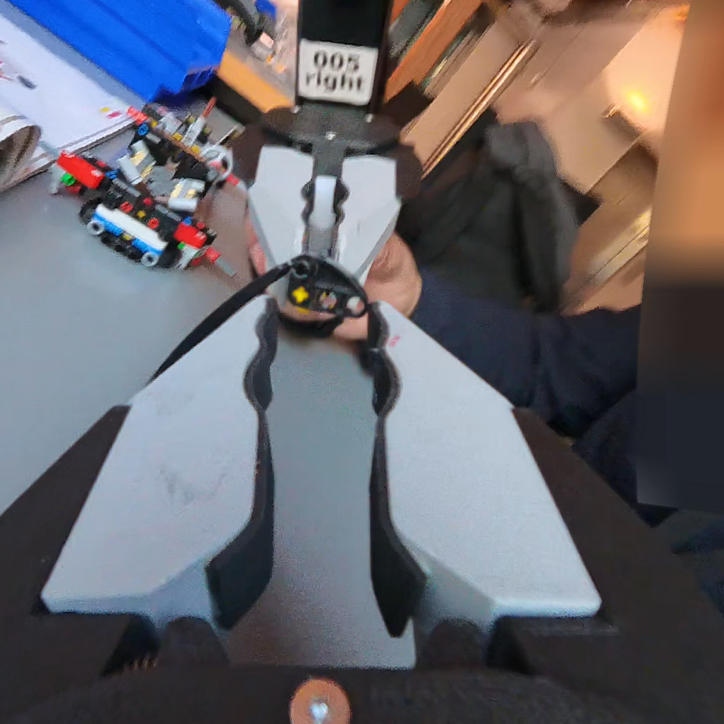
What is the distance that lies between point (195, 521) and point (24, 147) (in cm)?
27.6

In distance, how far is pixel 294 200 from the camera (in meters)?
0.205

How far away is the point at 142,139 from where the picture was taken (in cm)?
31.4

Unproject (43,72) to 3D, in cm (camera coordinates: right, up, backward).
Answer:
(-25.2, 22.9, -38.4)

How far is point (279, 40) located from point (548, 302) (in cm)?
90.9

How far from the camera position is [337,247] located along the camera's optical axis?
0.612 ft

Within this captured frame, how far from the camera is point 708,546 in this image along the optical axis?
0.995 ft

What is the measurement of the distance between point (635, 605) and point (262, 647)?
0.139 meters

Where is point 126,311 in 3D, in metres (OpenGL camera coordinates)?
(-0.118, 0.026, -0.247)

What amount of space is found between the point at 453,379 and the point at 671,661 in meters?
0.054

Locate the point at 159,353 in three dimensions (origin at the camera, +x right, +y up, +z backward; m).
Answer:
(-0.098, 0.005, -0.242)

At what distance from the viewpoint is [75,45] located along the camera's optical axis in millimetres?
482

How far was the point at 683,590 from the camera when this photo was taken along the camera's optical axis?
6.8cm

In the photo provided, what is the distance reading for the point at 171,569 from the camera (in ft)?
0.215

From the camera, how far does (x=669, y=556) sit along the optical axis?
73 mm

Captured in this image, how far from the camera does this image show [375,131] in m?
0.263
